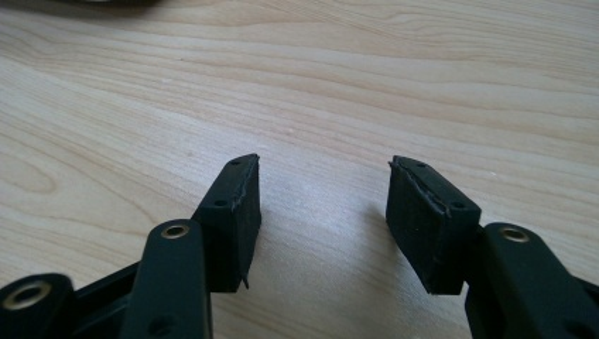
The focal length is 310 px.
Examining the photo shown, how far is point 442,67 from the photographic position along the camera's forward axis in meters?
0.152

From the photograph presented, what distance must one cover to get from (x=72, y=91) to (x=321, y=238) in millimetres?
127

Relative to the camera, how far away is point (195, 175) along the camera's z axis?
116 mm

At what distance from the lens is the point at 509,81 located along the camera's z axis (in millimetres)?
149

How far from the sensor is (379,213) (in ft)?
0.364

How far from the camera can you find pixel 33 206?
10.8cm

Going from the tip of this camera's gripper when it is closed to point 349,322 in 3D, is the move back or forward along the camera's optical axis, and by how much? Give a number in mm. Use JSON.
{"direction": "back", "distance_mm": 20}

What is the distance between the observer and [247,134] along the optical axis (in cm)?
12.7

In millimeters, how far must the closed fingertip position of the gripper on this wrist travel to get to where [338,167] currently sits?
13

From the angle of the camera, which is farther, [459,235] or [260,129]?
[260,129]

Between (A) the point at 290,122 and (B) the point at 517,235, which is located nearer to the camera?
(B) the point at 517,235

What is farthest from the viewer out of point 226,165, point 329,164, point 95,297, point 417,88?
point 417,88

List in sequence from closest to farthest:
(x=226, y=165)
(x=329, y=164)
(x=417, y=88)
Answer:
(x=226, y=165)
(x=329, y=164)
(x=417, y=88)

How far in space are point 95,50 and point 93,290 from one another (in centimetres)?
13.6

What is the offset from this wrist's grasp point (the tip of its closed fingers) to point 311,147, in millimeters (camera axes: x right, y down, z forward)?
(-4, -15, 12)

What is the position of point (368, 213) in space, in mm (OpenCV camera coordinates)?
(25, 16, 111)

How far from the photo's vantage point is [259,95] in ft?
0.454

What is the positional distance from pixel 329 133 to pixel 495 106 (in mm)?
79

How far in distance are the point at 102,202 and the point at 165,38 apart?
0.092m

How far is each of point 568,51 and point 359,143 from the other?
0.134 m

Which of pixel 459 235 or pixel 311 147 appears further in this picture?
pixel 311 147

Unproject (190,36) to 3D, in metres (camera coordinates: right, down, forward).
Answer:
(-0.056, -0.069, 0.158)

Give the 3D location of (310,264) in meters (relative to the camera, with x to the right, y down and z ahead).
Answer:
(0.004, 0.031, 0.101)

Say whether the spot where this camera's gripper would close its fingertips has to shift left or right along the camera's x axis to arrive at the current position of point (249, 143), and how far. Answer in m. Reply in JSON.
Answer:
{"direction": "left", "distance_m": 0.029}

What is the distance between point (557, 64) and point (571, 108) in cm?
3.0

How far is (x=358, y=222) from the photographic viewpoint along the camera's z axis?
109mm

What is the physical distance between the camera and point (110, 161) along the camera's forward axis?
0.118 meters
